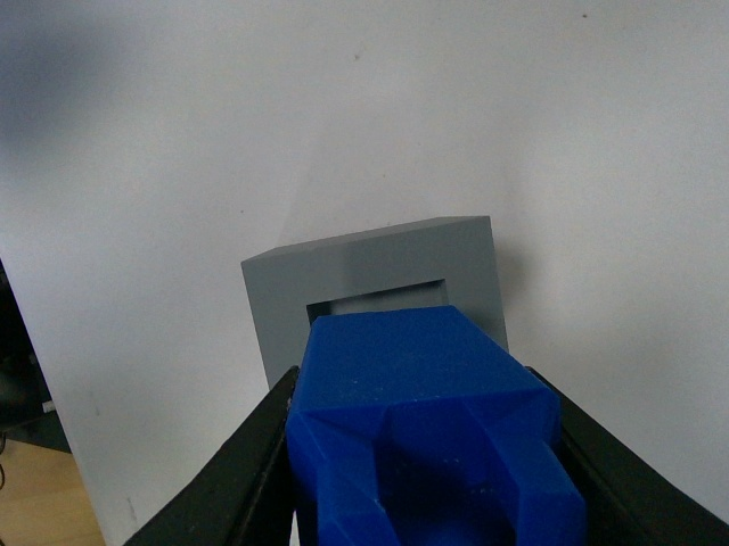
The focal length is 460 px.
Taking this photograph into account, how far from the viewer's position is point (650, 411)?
259 millimetres

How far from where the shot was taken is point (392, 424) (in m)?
0.071

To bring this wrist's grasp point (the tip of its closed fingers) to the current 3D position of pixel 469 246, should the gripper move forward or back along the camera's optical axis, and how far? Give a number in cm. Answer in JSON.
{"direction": "forward", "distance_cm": 5.8}

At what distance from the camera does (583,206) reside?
0.245m

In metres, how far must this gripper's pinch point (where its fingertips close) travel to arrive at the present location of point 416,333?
0.011

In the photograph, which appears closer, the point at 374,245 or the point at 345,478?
the point at 345,478

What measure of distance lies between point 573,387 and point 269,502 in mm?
230

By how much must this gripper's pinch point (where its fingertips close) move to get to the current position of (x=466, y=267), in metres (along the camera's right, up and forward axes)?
(0.028, 0.026, 0.060)

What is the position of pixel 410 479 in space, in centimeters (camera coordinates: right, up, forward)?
(0.7, -3.2, 7.2)

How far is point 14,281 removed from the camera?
0.755 feet

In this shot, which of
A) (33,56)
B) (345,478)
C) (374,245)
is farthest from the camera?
(33,56)

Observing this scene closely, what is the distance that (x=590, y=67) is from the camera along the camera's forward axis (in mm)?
238

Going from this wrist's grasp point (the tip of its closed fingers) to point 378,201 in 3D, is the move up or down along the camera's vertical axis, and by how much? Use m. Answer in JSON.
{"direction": "up", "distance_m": 0.062}

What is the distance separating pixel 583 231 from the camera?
24.6 centimetres

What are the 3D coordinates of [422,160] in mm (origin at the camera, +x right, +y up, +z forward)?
(30, 61, 236)

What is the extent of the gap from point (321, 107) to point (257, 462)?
0.200m

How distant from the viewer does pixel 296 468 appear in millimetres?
72

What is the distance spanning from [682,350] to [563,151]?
13.4 cm

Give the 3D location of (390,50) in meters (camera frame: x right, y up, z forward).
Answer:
(0.013, 0.117, 0.231)

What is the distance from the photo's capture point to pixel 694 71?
0.798ft

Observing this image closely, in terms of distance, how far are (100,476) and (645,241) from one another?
0.324 m

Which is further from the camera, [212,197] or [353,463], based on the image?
[212,197]

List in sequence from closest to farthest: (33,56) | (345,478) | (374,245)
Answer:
(345,478) → (374,245) → (33,56)

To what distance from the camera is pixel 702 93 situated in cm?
24.5

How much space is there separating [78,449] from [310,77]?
231 mm

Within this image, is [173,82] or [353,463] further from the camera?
[173,82]

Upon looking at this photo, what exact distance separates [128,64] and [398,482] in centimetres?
24.1
